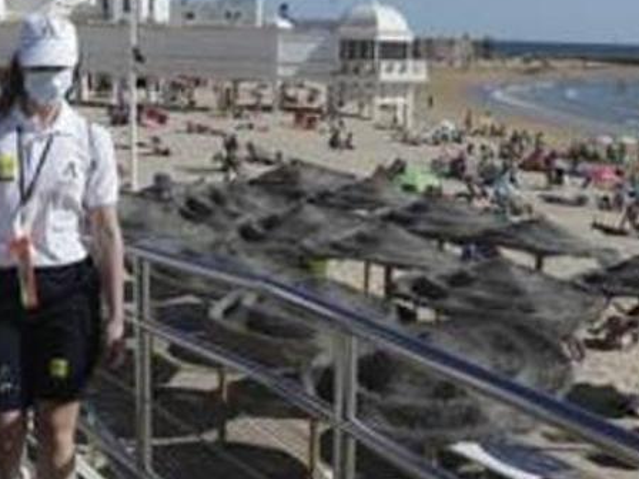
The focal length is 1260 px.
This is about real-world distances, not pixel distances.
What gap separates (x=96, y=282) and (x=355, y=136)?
54.5 m

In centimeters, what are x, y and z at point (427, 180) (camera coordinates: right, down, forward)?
(291, -161, 3490)

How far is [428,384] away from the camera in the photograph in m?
9.85

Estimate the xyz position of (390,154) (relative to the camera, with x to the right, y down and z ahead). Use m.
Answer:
(2.81, -3.42, 51.61)

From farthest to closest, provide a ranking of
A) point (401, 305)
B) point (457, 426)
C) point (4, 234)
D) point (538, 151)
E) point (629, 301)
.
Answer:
point (538, 151), point (629, 301), point (401, 305), point (457, 426), point (4, 234)

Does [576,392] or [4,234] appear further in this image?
[576,392]

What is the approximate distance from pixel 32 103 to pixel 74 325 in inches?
26.4

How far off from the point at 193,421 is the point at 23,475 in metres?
8.74

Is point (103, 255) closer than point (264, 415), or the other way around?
point (103, 255)

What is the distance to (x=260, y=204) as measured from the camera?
19.9 meters

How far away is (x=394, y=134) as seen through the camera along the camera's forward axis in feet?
198

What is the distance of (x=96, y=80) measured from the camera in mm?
70150

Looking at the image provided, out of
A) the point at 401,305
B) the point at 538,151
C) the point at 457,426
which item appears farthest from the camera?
the point at 538,151

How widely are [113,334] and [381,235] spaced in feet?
41.4

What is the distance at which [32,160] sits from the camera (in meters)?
3.66

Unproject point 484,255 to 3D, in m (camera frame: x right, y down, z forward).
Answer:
(2.78, 0.29, 21.74)

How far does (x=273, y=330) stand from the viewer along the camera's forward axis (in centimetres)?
1064

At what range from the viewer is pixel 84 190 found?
375 centimetres

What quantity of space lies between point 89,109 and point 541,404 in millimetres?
60337

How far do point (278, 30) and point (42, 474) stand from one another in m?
64.2

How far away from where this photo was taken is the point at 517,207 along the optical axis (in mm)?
32879

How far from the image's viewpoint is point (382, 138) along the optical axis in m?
58.1
